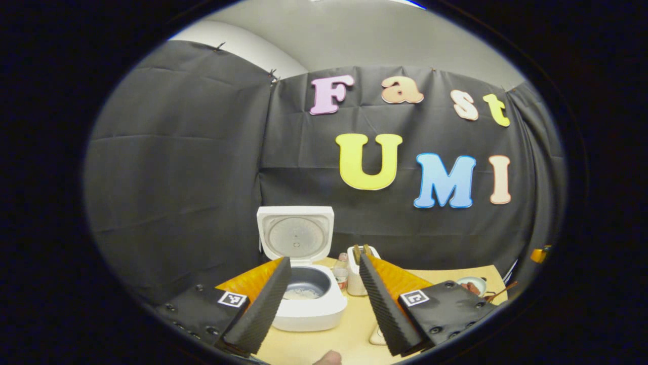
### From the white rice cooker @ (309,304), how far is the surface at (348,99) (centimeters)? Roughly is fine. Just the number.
119

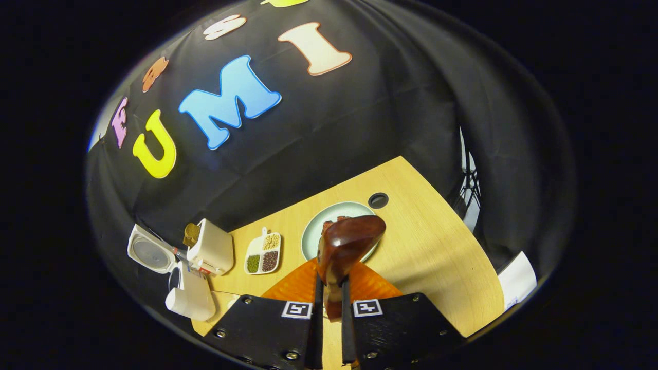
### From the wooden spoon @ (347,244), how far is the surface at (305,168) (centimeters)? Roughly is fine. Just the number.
53

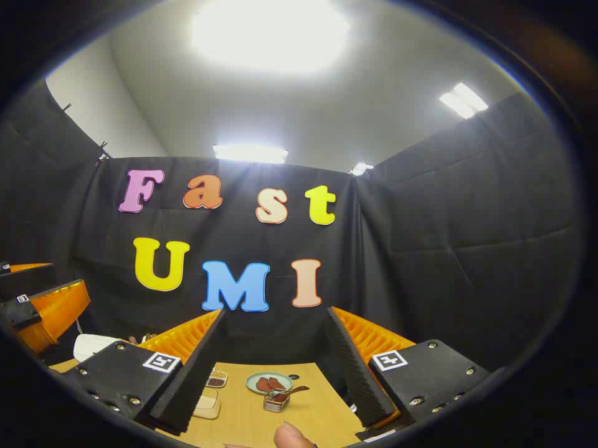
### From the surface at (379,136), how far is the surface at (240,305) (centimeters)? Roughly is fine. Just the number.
326

